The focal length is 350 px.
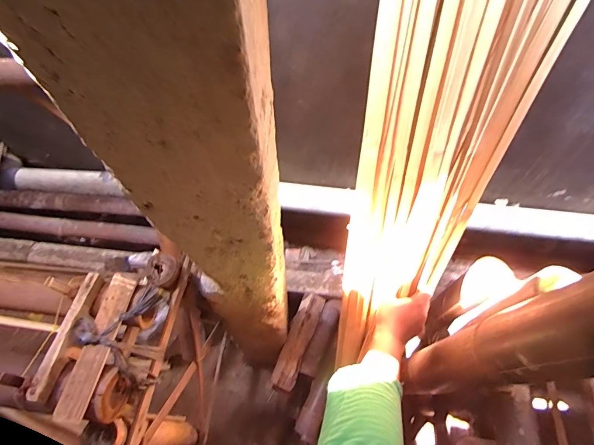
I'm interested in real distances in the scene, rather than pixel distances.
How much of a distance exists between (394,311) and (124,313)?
0.46 m

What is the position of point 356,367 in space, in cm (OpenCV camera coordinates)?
(9.6, 23.5, 56.7)

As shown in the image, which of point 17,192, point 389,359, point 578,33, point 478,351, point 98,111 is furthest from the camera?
point 17,192

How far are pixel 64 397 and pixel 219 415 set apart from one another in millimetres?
951

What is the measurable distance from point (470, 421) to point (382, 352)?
15.92 inches

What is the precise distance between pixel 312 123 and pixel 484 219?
0.86 meters

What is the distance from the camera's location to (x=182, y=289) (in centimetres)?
65.5

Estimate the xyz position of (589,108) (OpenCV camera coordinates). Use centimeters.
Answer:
(83.8, -32.7, 100.7)

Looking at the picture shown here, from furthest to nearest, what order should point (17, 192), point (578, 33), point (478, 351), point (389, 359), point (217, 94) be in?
point (17, 192) → point (578, 33) → point (389, 359) → point (478, 351) → point (217, 94)

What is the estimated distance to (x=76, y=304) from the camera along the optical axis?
525 mm

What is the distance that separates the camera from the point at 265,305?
740 millimetres

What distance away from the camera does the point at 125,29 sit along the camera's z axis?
0.22 m

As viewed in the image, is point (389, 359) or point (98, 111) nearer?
point (98, 111)

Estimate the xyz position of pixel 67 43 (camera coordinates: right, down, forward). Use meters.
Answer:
(-0.152, -0.119, 0.233)

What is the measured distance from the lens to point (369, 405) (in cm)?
48.1

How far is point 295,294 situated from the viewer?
117.6 cm

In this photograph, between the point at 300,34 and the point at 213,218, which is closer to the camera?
the point at 213,218

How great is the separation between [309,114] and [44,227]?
1.05m

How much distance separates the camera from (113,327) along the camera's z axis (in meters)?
0.53

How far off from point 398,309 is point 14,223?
1408 millimetres

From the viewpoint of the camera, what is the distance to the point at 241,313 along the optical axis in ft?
2.48

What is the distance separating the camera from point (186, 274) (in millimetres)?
655

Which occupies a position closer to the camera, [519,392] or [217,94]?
[217,94]
